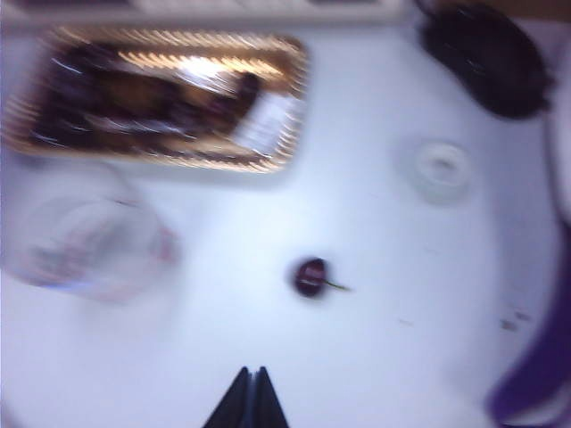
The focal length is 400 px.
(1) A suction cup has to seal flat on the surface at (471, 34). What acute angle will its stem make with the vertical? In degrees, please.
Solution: 39
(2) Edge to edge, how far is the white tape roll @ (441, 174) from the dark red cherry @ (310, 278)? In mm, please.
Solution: 98
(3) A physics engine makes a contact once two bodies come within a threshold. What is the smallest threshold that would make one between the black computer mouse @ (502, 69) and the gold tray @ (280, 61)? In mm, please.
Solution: 105
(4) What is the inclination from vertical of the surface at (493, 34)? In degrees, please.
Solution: 72
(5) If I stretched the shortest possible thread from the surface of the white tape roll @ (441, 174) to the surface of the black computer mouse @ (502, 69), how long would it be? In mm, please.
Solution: 52
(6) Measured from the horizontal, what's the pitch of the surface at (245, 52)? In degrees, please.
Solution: 18
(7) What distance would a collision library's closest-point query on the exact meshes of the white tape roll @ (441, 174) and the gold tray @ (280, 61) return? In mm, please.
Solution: 93
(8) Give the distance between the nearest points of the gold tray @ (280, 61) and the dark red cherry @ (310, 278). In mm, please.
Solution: 74
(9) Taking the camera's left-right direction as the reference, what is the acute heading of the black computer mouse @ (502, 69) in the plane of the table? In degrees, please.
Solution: 58
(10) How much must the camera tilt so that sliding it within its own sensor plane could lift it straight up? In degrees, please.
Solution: 68
